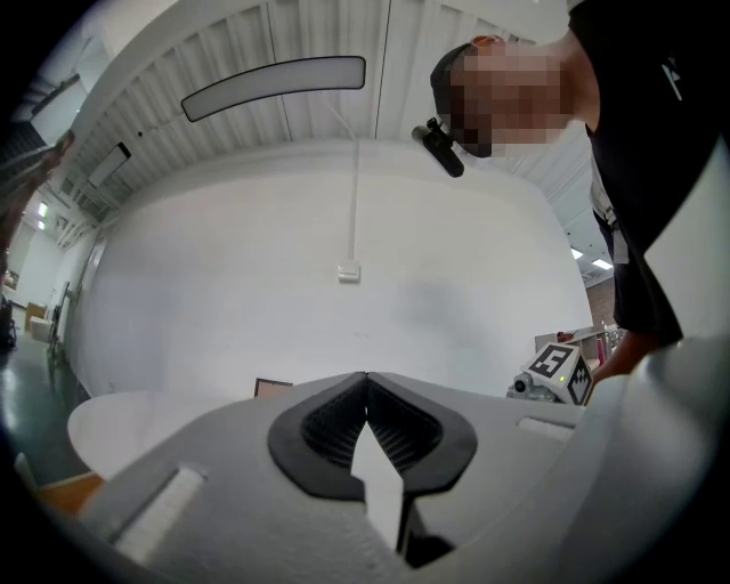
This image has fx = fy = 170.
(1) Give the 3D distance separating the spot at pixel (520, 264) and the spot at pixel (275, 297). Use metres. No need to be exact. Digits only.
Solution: 1.44
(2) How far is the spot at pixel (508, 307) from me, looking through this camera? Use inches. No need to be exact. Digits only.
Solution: 31
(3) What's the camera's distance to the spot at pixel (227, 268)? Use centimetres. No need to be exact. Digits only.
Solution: 77
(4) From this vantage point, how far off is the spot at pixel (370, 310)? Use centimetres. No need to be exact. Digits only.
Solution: 74
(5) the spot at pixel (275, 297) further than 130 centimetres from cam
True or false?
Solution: False.
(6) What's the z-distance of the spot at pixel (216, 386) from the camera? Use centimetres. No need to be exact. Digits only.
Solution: 58
